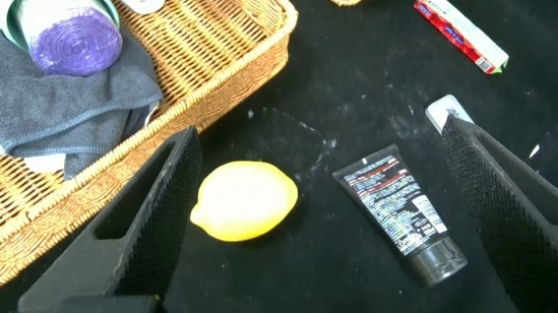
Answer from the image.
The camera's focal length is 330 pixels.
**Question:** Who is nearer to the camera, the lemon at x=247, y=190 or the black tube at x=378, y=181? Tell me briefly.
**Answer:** Going with the lemon.

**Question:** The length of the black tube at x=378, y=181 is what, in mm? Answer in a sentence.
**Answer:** I'd say 129 mm.

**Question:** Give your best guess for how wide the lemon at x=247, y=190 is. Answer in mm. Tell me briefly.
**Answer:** Looks like 66 mm.

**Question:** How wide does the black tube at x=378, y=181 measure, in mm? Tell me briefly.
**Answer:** Maybe 52 mm.

